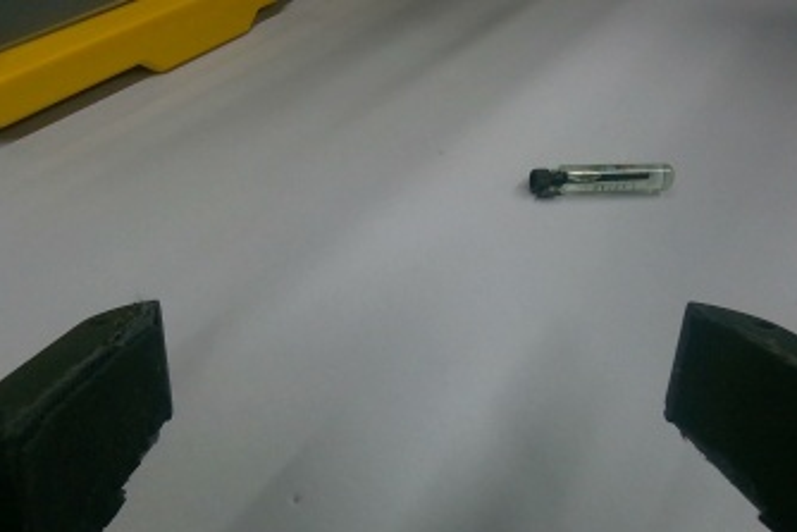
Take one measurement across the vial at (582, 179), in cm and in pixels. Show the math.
True size: about 5.3 cm
Endpoints: (530, 181), (673, 178)
Size in pixels = sqrt((673 - 530)^2 + (181 - 178)^2) = 143 px
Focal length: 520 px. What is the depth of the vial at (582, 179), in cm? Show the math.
Distance = focal length * true size / size in pixels = 520 * 5.3 / 143 = 19.3 cm
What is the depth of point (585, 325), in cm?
15.8
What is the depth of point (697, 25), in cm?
27.3
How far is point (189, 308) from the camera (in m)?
0.154
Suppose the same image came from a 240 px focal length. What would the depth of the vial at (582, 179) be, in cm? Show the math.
Distance = focal length * true size / size in pixels = 240 * 5.3 / 143 = 8.9 cm
